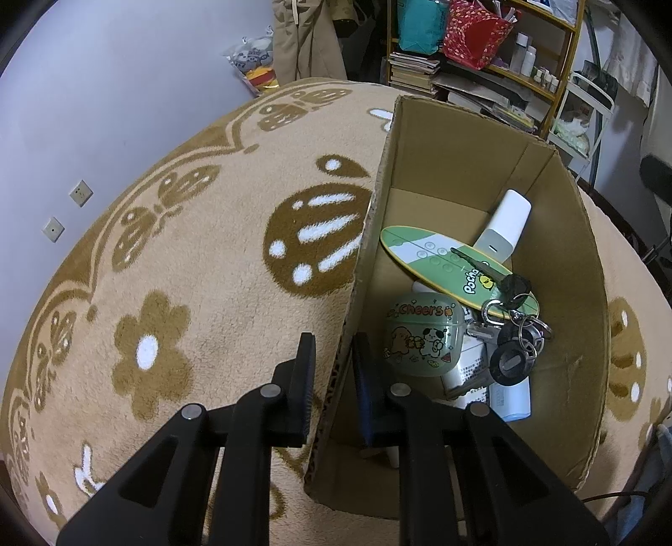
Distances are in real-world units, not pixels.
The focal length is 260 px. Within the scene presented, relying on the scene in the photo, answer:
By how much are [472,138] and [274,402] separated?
8.45 inches

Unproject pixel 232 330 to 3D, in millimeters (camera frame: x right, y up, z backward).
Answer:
(-80, -45, -194)

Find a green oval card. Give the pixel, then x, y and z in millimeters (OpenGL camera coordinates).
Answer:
(441, 262), at (82, 9, -182)

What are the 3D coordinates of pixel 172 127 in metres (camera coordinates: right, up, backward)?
(-0.670, 0.614, -0.807)

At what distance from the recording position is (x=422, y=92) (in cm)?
78.6

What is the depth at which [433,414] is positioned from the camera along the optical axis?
64mm

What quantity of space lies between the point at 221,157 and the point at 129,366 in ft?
0.930

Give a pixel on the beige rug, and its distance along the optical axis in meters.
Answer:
[189,261], 0.228 meters

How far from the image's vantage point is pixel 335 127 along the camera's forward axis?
312mm

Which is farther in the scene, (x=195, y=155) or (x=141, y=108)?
(x=141, y=108)

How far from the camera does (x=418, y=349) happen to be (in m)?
0.150

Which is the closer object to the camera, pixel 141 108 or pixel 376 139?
pixel 376 139

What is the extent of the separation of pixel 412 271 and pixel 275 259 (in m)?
0.114

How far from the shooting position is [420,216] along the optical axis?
0.747 ft

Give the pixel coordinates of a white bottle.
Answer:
[528, 61]

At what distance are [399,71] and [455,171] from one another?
2.975 feet

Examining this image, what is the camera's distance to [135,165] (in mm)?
777

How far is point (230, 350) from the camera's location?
0.613 ft

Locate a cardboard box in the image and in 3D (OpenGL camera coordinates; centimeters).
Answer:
[462,159], at (11.0, 9.7, -18.5)

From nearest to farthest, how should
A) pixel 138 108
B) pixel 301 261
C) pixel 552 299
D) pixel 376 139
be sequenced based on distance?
pixel 552 299
pixel 301 261
pixel 376 139
pixel 138 108

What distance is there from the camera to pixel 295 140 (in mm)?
304
